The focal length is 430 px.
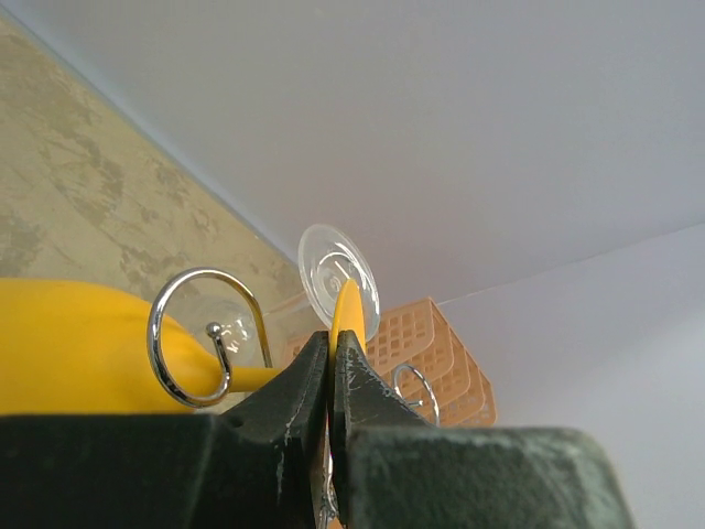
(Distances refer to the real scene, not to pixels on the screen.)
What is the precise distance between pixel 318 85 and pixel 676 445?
0.804 meters

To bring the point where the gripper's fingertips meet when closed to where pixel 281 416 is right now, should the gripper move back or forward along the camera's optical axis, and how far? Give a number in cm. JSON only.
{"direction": "back", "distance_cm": 7.1}

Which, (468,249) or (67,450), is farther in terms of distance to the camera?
(468,249)

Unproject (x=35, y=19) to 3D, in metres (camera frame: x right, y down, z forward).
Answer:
(-0.388, -0.300, 0.511)

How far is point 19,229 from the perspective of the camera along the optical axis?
42.1cm

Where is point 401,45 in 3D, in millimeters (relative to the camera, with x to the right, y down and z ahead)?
(57, -291, 556)

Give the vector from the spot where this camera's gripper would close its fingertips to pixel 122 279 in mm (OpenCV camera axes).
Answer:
(-273, -12, 360)

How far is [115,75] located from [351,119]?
329 millimetres

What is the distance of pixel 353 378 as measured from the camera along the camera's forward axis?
0.324 ft

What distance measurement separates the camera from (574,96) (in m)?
0.618

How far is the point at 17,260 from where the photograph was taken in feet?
1.345

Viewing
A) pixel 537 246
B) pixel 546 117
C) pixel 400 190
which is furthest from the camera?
pixel 537 246

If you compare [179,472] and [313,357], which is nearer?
[179,472]

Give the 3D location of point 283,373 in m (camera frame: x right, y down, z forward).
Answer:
(-0.018, 0.025, 0.103)

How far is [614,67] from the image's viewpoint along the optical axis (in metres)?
0.586

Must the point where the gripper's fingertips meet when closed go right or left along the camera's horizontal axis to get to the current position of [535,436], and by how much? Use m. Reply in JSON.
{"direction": "right", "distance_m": 0.022}

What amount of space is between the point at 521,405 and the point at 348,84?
2.217ft

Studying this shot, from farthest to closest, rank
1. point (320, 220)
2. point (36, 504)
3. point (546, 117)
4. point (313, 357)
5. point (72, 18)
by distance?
1. point (320, 220)
2. point (546, 117)
3. point (72, 18)
4. point (313, 357)
5. point (36, 504)

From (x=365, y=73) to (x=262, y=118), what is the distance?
165mm

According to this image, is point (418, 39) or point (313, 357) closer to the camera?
point (313, 357)

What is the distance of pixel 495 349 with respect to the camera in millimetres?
931

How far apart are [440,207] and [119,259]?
53.2 centimetres

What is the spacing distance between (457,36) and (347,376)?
0.569 m

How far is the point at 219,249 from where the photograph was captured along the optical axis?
68.3cm

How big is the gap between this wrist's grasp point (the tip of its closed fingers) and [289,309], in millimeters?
653

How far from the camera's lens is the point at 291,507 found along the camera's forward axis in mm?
60

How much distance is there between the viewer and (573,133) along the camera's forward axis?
671 mm
